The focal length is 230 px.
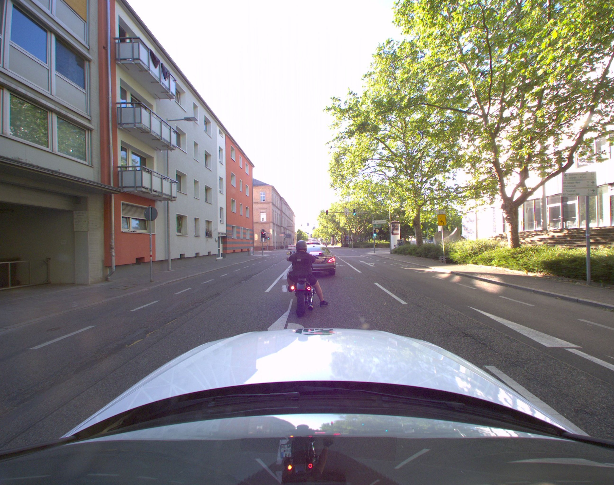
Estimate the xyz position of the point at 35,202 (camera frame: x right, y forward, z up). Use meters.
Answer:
(-9.19, 7.65, 1.28)

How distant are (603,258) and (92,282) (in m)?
18.0

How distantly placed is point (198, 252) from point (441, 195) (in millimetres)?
23004

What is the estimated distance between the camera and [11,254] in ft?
29.7

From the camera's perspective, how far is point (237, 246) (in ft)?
82.7

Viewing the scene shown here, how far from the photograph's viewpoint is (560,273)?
27.4 ft

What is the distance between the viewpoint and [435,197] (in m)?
20.8

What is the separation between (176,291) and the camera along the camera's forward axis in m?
8.04

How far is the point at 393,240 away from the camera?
31949 mm

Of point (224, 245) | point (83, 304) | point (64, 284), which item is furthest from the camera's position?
point (224, 245)

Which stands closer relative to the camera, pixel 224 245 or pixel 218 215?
pixel 218 215

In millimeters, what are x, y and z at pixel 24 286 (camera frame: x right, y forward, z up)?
(-10329, 8289, -1616)

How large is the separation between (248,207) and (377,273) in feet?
74.5

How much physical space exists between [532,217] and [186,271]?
34.7 meters

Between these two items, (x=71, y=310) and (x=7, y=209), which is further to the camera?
(x=7, y=209)

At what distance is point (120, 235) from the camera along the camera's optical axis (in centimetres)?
1013

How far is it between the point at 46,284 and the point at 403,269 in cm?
1588

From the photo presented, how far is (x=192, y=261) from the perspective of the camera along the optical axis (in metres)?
16.2

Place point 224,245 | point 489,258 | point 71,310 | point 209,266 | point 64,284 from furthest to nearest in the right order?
point 224,245, point 209,266, point 489,258, point 64,284, point 71,310

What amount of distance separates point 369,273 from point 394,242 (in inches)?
886

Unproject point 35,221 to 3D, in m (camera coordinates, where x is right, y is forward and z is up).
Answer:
(-10.90, 9.08, 0.78)

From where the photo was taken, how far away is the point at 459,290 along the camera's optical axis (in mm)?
7204

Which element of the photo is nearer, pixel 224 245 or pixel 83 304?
pixel 83 304
